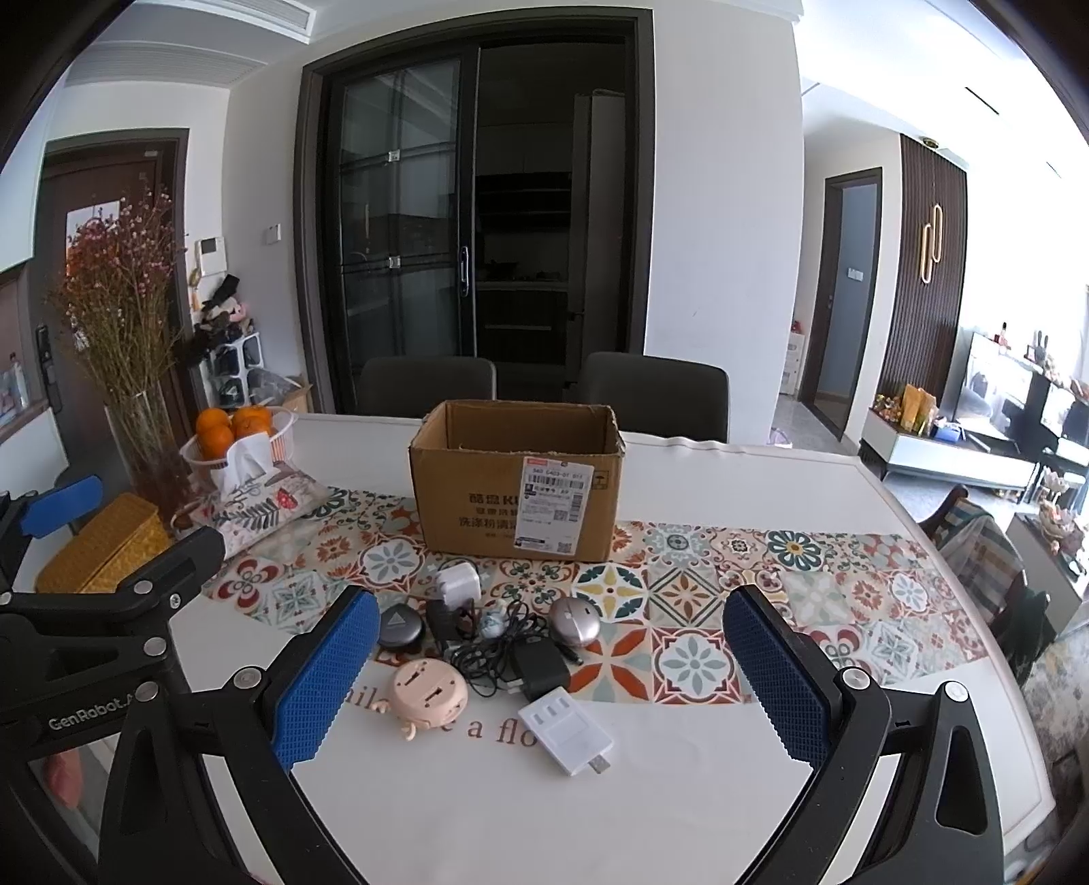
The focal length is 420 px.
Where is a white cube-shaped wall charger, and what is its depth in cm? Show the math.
Location: (458, 586)
Edge pixels: (437, 592), (479, 579)
Span in pixels = √((479 - 437)² + (592 - 579)²) = 44 px
Physical span ≈ 4.7 cm
Depth = focal length × physical span / span in pixels = 420 × 4.7 / 44 = 44.9 cm
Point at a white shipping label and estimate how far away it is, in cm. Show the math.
Location: (555, 506)
Edge pixels: (519, 502), (585, 511)
Span in pixels = √((585 - 519)² + (511 - 502)²) = 67 px
Physical span ≈ 7.4 cm
Depth = focal length × physical span / span in pixels = 420 × 7.4 / 67 = 46.4 cm
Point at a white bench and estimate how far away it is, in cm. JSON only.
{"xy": [681, 804], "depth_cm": 24.9}
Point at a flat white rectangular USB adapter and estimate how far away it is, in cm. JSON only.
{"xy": [565, 734], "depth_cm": 30.1}
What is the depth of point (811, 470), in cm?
73.0
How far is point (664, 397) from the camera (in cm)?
97.9
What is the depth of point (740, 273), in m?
1.359
